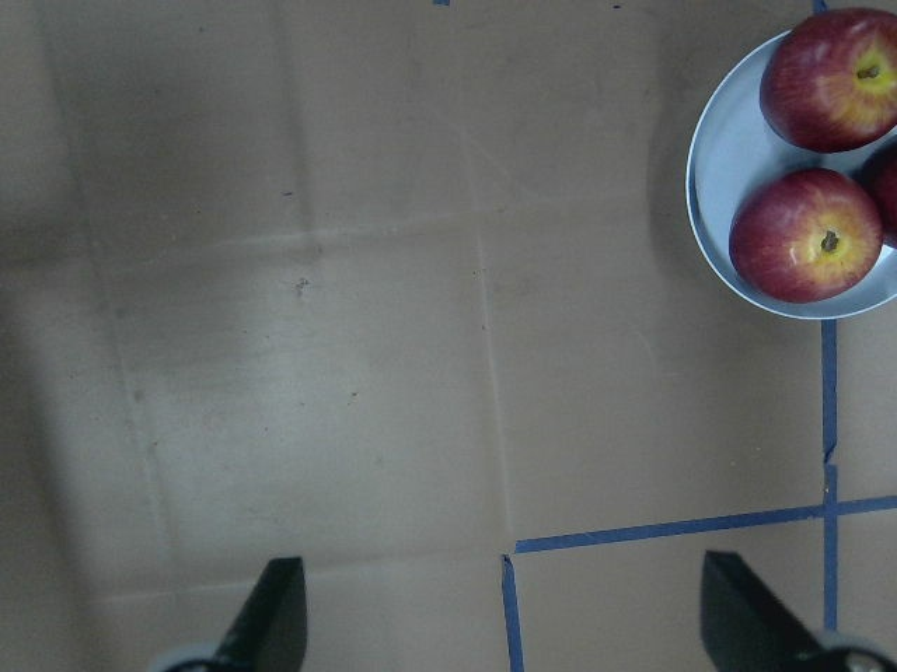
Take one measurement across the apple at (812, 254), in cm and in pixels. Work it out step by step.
Physical size ~ 7.5 cm
Edges: (778, 178), (832, 296)
Size in pixels = sqrt((832 - 778)**2 + (296 - 178)**2) = 130 px
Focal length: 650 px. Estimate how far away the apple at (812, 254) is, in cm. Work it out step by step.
Distance from the camera = focal length * physical size / size in pixels = 650 * 7.5 / 130 = 37.5 cm
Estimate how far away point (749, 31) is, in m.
0.41
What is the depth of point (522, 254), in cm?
43.5
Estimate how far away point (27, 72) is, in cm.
41.1
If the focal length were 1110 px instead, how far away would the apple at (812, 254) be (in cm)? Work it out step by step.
Distance from the camera = focal length * physical size / size in pixels = 1110 * 7.5 / 130 = 64.0 cm
